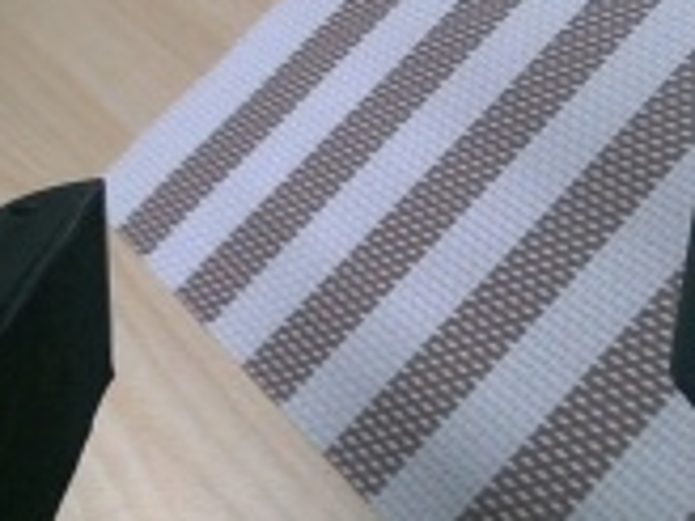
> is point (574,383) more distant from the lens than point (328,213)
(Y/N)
N.
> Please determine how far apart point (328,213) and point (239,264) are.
About 19 millimeters, straight-line.
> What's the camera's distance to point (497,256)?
I'd estimate 155 millimeters.
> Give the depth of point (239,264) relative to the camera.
Estimated at 172 millimeters.
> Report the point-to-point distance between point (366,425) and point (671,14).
roughly 90 millimeters
